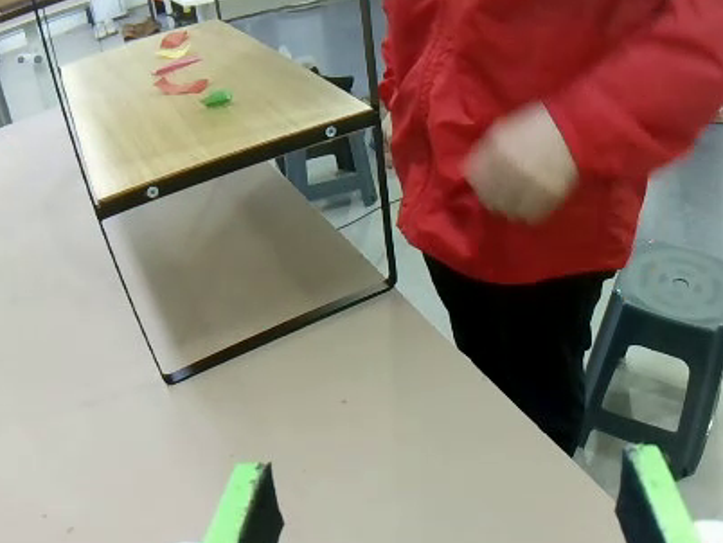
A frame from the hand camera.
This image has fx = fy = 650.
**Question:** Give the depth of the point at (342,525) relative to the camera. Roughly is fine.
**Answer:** 37 cm

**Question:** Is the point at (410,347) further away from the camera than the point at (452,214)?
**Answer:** no

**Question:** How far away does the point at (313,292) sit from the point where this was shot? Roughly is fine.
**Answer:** 56 cm

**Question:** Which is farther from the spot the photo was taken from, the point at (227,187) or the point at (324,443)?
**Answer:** the point at (227,187)

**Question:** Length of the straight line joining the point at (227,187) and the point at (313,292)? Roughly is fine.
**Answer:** 24 cm

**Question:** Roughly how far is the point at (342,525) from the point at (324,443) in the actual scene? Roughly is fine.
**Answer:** 7 cm

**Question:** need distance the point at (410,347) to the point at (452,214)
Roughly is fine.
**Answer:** 22 cm

